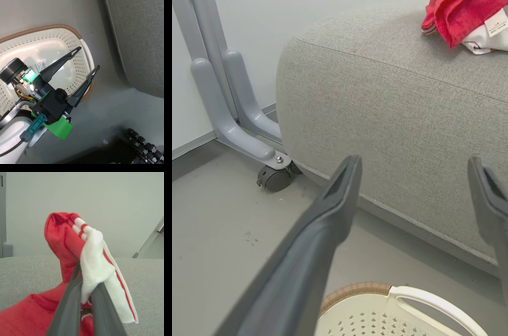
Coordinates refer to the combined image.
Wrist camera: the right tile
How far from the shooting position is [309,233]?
77 mm

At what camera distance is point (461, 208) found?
322 millimetres

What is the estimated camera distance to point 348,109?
1.208 feet

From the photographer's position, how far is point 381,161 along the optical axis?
14.65 inches

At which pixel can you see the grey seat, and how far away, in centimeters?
[467,127], 27.5 centimeters

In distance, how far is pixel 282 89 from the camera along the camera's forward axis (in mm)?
452

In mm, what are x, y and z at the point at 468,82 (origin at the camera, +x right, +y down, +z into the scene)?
(145, -99, 278)

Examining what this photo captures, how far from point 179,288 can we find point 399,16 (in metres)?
0.553

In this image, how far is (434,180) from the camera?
32.8 centimetres

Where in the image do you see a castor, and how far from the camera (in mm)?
(275,178), 614 mm

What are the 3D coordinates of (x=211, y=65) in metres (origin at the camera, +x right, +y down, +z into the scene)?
(-0.258, -0.211, 0.601)

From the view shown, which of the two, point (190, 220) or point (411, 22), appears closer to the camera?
point (411, 22)

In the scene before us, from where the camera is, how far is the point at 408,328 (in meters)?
0.308

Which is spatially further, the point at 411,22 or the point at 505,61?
the point at 411,22

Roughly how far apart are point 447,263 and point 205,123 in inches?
23.13

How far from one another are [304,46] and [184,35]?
0.926 feet

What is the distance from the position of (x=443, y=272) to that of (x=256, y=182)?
1.450 ft

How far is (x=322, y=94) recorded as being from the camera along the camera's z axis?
38.9 cm

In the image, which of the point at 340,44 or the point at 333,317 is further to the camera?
the point at 340,44
